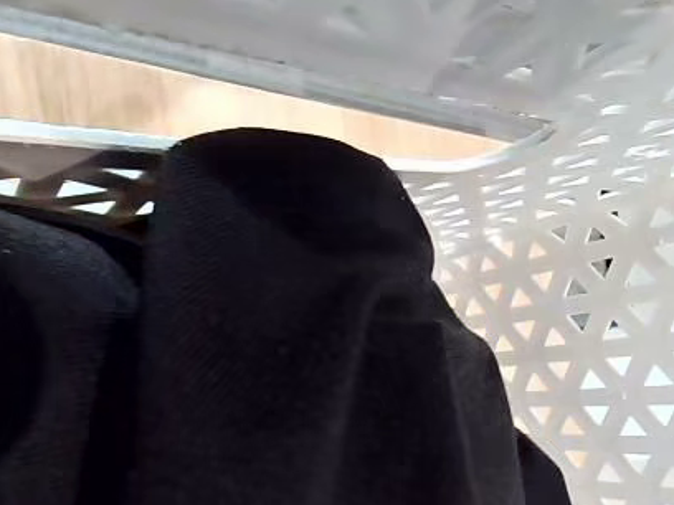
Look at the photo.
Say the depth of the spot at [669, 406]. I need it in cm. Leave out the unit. 16.2
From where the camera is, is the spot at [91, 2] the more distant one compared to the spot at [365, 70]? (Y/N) N
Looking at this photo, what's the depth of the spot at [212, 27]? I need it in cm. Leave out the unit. 7.3
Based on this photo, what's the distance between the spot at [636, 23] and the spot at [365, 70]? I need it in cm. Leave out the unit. 4.6
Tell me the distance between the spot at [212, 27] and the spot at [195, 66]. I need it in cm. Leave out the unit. 0.7
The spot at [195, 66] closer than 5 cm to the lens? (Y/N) N
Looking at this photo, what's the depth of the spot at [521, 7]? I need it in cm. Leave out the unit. 8.3
